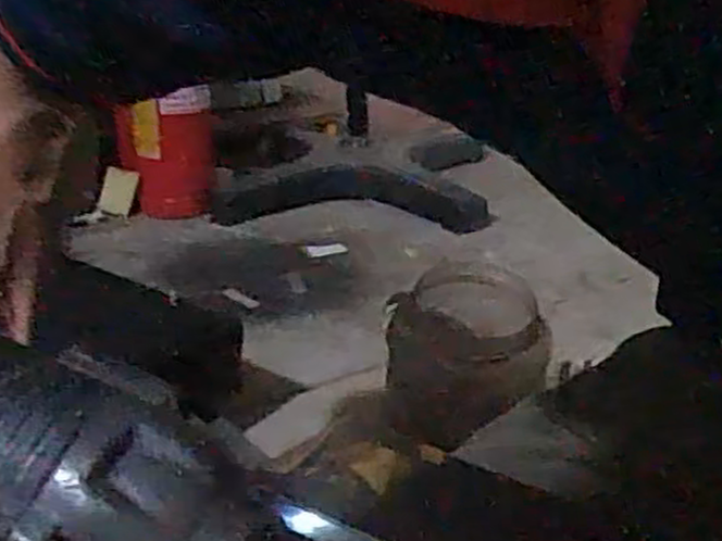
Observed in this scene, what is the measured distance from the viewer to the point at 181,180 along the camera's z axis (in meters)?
1.482

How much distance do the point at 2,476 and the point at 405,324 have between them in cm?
55.9

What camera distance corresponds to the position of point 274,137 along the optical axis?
1725 mm

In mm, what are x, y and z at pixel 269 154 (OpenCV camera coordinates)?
(-176, -222, 1661)

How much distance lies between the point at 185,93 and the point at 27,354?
1189 millimetres

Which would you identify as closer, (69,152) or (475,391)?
(69,152)

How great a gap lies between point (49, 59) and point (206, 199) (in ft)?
3.495

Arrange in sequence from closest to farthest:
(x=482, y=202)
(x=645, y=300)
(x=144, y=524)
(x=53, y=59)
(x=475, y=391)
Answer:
(x=144, y=524) < (x=53, y=59) < (x=475, y=391) < (x=645, y=300) < (x=482, y=202)

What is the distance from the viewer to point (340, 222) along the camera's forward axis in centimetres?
141.8

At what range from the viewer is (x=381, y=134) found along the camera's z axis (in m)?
1.561

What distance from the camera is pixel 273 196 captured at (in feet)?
4.868

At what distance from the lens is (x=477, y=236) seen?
138.0 cm

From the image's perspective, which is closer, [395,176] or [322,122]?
[395,176]

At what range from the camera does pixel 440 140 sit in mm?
1561

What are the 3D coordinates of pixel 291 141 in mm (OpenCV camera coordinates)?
(-136, -255, 1710)

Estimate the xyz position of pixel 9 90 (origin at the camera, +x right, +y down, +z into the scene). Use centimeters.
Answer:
(-16.1, -8.3, 40.3)

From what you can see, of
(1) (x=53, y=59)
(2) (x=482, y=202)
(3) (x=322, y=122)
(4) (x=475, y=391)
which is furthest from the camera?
(3) (x=322, y=122)

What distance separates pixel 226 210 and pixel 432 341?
771 mm

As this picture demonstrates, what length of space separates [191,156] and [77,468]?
4.590ft

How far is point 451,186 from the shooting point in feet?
4.779

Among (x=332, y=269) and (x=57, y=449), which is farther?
(x=332, y=269)

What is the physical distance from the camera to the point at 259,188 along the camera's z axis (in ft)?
4.904

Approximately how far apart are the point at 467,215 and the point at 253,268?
0.367 metres
